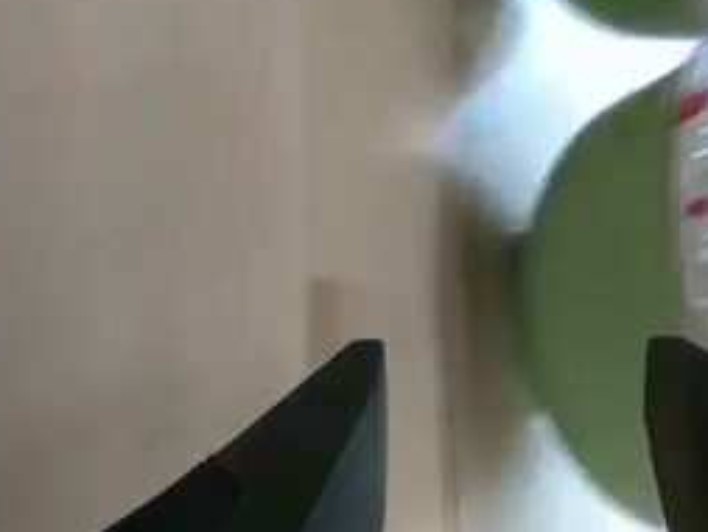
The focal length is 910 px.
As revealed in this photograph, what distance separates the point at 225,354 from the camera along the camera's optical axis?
5.50 inches

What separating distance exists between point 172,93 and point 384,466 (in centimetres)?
6.7

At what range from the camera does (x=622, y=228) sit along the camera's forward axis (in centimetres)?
16.4

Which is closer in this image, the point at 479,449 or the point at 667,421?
the point at 667,421

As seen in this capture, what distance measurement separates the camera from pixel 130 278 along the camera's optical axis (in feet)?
0.417

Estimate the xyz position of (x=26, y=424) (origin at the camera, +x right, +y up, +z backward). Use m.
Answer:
(-0.038, -0.019, -0.112)

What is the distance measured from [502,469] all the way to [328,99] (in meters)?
0.092

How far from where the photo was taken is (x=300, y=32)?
0.535 ft

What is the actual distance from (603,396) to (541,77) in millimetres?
109

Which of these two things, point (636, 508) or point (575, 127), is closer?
point (636, 508)

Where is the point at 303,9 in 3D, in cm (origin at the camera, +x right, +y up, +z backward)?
(-0.9, 4.6, -16.5)

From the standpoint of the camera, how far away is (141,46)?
0.133 meters

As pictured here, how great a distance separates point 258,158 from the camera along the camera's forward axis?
151 mm

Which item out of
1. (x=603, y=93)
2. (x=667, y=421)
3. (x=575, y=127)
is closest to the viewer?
(x=667, y=421)

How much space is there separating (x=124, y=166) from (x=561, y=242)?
0.288 feet

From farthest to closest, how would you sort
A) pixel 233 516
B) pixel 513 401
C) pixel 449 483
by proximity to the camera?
1. pixel 513 401
2. pixel 449 483
3. pixel 233 516

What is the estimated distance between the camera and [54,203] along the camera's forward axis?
0.119m

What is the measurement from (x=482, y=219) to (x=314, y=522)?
5.76 inches

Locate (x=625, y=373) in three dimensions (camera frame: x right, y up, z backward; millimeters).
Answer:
(50, -20, -163)

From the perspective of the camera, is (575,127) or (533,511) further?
(575,127)

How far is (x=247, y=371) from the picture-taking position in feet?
0.469

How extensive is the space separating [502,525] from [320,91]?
0.337 ft

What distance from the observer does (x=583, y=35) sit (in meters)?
0.278
